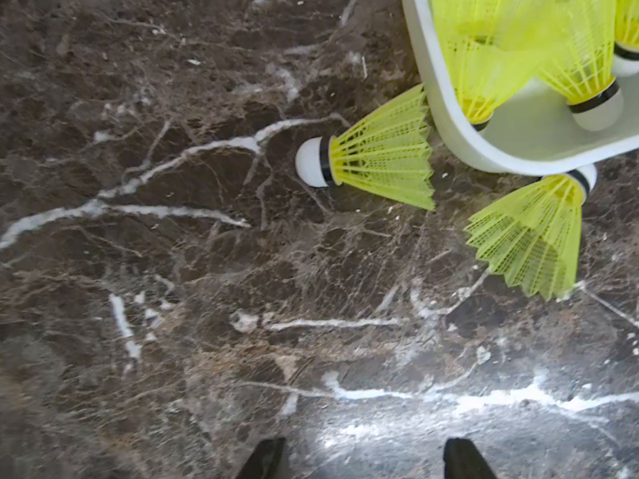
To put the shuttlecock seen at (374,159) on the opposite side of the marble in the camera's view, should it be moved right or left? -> Left.
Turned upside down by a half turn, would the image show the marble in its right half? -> Yes.
